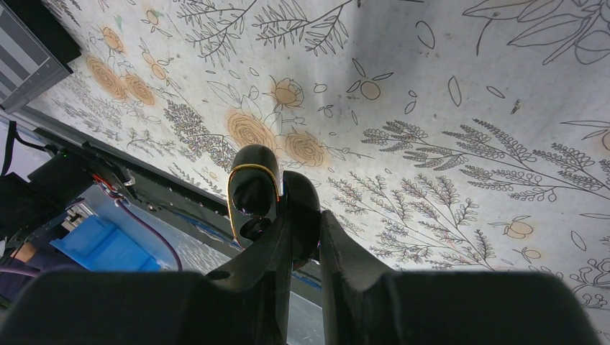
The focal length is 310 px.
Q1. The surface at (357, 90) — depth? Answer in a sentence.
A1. The camera is separated from the surface at (357, 90) by 14.1 centimeters.

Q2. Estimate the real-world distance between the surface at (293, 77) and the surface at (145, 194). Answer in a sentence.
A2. Taking depth into account, the surface at (293, 77) and the surface at (145, 194) are 36.9 centimeters apart.

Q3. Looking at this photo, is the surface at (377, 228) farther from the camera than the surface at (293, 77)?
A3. yes

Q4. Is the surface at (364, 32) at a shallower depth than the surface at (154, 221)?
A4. yes

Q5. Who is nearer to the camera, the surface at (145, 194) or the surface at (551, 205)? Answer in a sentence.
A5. In the depth comparison of the surface at (145, 194) and the surface at (551, 205), the closer one is the surface at (551, 205).

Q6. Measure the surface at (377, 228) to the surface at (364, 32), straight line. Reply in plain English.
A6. Straight-line distance, the surface at (377, 228) to the surface at (364, 32): 13.2 centimeters.

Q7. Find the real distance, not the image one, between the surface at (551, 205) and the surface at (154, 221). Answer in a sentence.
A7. Measured in 3D, the distance from the surface at (551, 205) to the surface at (154, 221) is 54.1 centimeters.

